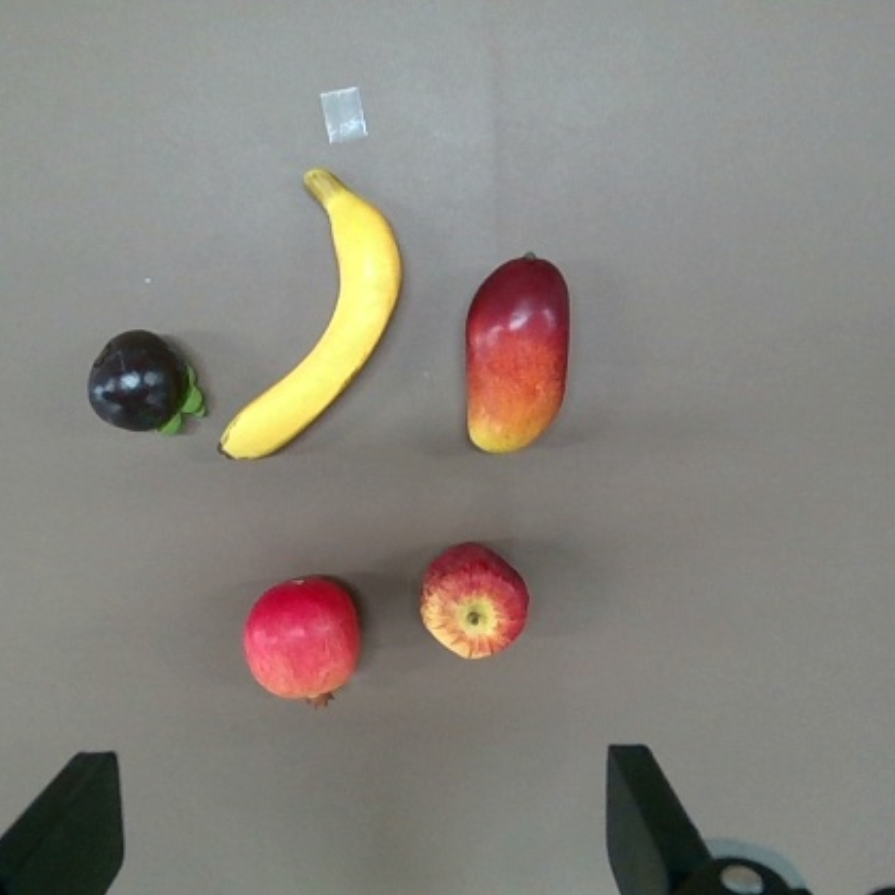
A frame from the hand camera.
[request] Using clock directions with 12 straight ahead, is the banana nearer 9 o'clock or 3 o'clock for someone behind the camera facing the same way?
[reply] 9 o'clock
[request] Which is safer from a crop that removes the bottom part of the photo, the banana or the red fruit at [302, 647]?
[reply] the banana
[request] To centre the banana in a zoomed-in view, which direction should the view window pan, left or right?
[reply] left
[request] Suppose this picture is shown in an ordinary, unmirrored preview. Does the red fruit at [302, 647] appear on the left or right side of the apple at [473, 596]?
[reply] left
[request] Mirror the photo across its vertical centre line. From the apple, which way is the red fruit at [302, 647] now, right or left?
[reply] right
